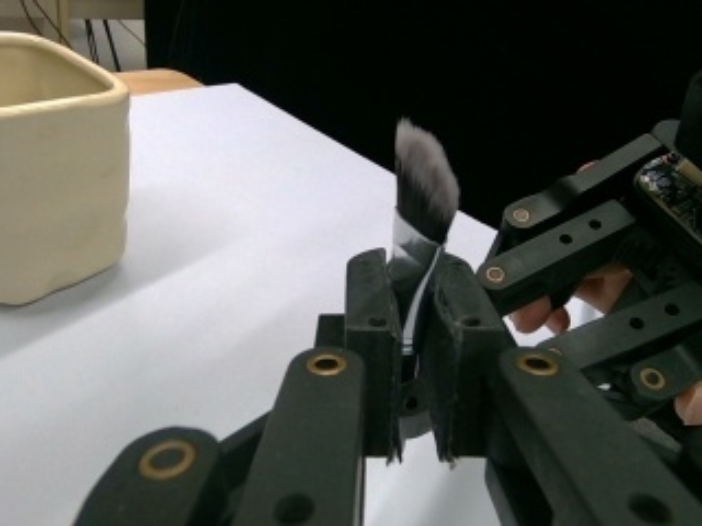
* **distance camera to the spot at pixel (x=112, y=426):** 21.0 centimetres
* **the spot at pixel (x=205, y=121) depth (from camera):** 47.0 centimetres
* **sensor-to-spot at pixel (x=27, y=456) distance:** 19.0 centimetres
